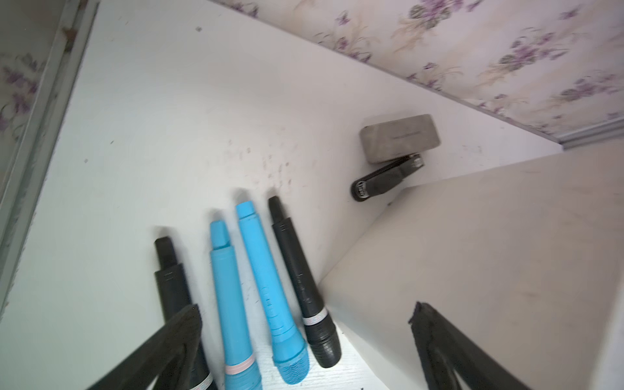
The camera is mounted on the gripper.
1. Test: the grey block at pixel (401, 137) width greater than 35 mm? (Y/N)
Y
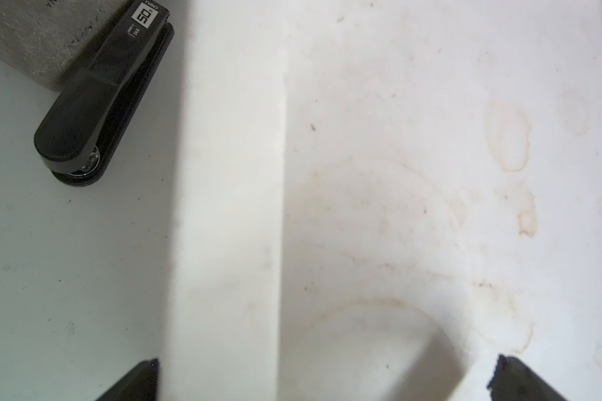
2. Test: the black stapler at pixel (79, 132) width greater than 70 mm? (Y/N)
N
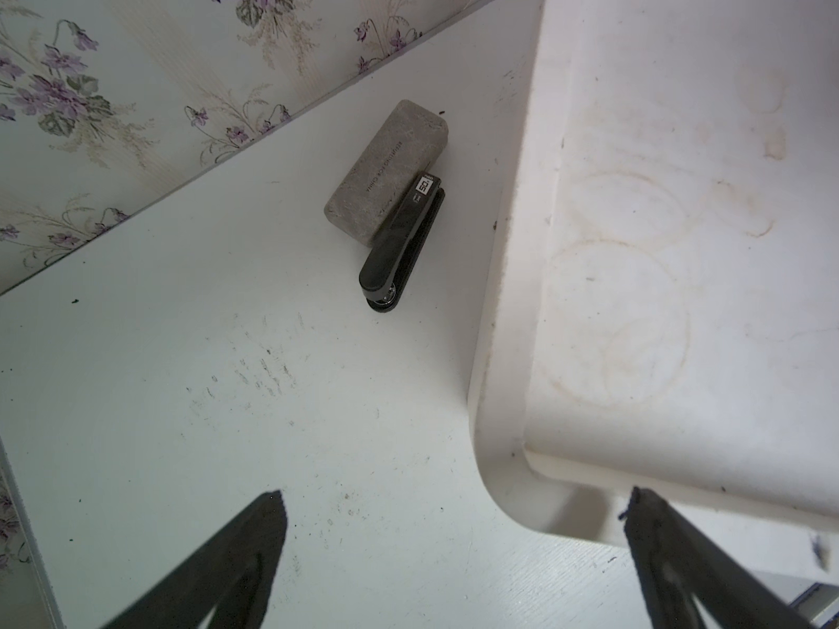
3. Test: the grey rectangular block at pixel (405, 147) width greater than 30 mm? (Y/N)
Y
